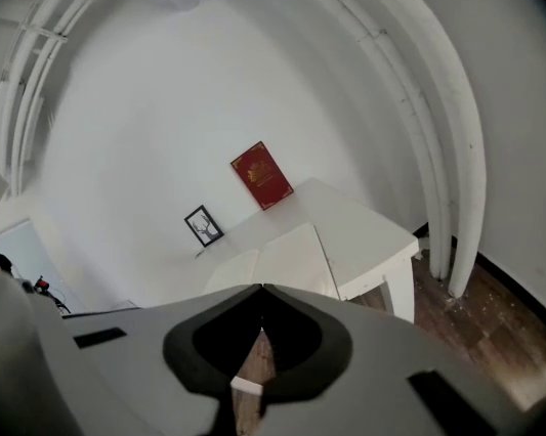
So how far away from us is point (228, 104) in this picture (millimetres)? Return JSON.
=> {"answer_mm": 582}
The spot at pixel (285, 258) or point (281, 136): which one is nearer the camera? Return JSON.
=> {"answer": "spot at pixel (285, 258)"}
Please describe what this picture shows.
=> The picture shows a tilted, wide-angle view from above a gripper of a white table against a white wall, with a red item bearing gold decoration and a small black-framed picture near the wall, and pale pipes to the right.
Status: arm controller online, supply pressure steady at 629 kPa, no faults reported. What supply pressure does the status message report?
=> The reported supply pressure is 629 kPa.
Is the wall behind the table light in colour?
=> Yes, the wall behind the table is light in colour.
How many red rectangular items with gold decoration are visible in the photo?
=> One item.
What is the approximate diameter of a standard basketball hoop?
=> A standard basketball hoop has an inner diameter of approximately 45 centimetres, or 18 inches.
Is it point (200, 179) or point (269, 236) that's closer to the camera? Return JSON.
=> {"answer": "point (269, 236)"}
